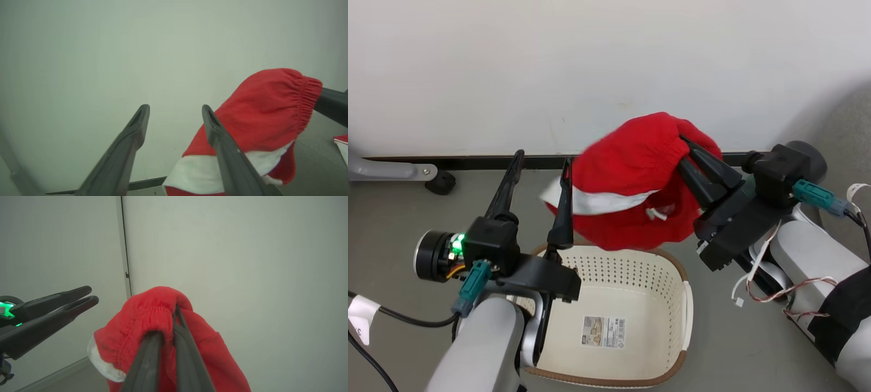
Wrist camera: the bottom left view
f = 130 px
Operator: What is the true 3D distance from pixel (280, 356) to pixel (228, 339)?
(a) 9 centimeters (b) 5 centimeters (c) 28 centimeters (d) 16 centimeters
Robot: d
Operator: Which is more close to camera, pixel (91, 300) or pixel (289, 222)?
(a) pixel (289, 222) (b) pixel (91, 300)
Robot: b
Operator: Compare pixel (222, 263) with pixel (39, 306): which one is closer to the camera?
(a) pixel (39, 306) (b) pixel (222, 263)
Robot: a
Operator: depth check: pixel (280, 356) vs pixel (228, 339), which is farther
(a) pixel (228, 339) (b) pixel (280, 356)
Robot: a
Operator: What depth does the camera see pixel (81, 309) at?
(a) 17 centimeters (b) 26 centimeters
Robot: a
